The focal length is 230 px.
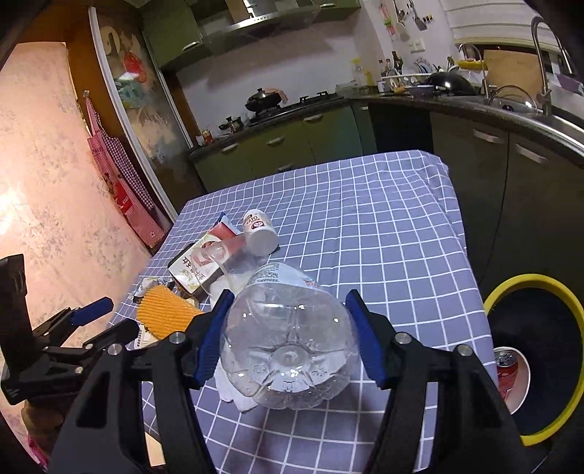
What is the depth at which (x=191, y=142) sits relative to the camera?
1654mm

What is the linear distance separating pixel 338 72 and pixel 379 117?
1.020 metres

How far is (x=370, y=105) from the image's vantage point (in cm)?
114.4

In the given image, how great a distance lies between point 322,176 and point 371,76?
1885 millimetres

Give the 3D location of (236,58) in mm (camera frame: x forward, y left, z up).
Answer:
(1503, 476, 1620)

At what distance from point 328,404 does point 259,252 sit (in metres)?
0.226

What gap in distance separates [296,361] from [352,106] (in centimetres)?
171.7

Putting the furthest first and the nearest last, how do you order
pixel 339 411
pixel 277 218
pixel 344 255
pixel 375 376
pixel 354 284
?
pixel 277 218, pixel 344 255, pixel 354 284, pixel 339 411, pixel 375 376

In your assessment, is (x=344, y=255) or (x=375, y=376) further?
(x=344, y=255)

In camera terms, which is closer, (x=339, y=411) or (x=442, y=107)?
(x=339, y=411)

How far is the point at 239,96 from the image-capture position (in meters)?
1.703

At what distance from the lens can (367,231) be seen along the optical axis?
0.301 meters

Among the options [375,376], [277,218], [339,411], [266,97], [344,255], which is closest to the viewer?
[375,376]

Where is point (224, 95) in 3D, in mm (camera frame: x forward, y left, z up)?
(1686, 590, 1300)

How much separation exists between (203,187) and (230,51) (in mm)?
1313

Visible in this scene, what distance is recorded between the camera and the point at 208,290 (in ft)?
0.929

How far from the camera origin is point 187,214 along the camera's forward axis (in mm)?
604

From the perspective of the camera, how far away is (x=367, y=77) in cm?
163.5

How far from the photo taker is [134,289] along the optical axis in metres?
0.393

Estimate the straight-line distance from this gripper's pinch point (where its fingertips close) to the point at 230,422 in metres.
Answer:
0.148

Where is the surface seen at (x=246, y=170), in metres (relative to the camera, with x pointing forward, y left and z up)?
(1.604, 0.320, 0.503)

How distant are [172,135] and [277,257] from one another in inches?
60.49

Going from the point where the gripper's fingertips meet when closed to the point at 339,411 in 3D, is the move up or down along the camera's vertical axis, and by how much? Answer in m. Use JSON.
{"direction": "down", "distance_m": 0.104}

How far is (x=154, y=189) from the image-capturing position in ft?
3.364

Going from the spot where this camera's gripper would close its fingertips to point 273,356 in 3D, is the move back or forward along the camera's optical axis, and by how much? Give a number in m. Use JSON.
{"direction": "back", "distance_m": 0.043}

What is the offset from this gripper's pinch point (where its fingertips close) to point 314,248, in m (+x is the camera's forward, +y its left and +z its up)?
(0.183, -0.034, 0.022)

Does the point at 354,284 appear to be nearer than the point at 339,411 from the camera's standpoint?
No
